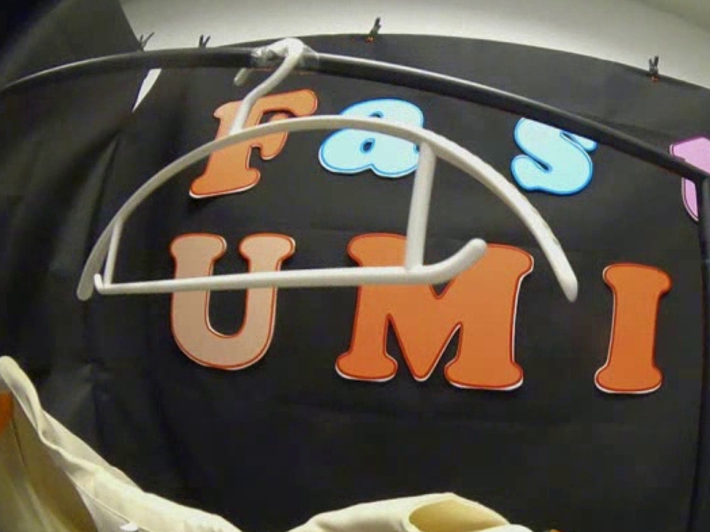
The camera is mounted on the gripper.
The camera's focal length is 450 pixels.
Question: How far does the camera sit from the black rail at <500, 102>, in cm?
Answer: About 32.3 cm.

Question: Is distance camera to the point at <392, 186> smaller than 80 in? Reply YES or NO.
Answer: YES.

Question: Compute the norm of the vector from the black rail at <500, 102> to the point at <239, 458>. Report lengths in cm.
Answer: About 87.8 cm.

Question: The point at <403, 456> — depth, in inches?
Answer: About 30.8 in.

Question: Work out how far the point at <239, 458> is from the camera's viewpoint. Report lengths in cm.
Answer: About 83.9 cm.

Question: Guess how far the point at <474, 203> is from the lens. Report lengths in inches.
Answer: About 37.0 in.

